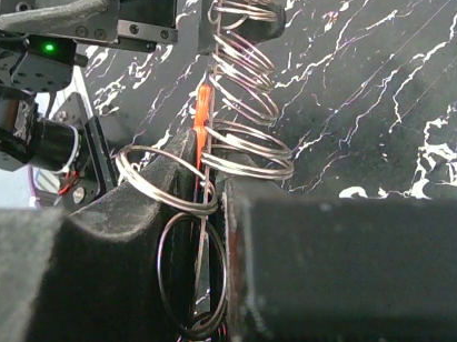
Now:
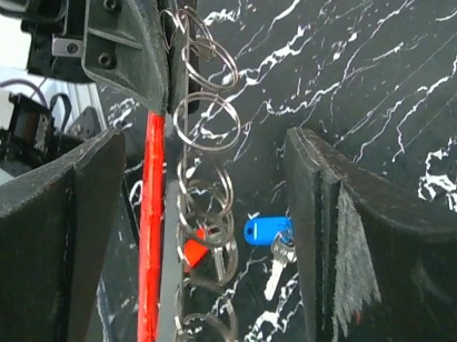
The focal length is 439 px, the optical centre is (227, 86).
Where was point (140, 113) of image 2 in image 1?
[127, 95]
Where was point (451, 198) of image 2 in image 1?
[452, 167]
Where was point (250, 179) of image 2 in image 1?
hidden
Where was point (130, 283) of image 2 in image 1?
hidden
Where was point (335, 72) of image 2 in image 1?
[326, 44]
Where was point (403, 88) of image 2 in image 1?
[398, 56]
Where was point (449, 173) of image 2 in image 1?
[449, 142]
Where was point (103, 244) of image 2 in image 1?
on the gripper
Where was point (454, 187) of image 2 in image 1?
[454, 155]
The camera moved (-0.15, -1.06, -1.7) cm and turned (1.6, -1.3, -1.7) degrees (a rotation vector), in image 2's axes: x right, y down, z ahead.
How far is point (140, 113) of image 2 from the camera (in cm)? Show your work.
Same point in image 1: (127, 95)
Lens distortion: small
With the camera's turn undone = (127, 95) rotated by (-1.6, 1.3, 1.7) degrees = (137, 104)
Disparity in y = 104 - 113 = -9 px, too small to triangulate
Depth ≈ 57.0 cm
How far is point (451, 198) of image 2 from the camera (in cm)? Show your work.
Same point in image 1: (452, 167)
Lens distortion: small
With the camera's turn undone = (452, 167) rotated by (-1.6, 1.3, 1.7) degrees = (463, 188)
Disparity in x = 463 - 451 = 12 px
Pixels from centre = 463 - 227 = 236 px
Depth = (focal length · move right - pixels from centre · move ahead) / disparity = (439 · (-0.15) - 236 · (-1.7)) / 12 = (-65.85 - (-401.2)) / 12 = 335.35 / 12 = 27.9 cm
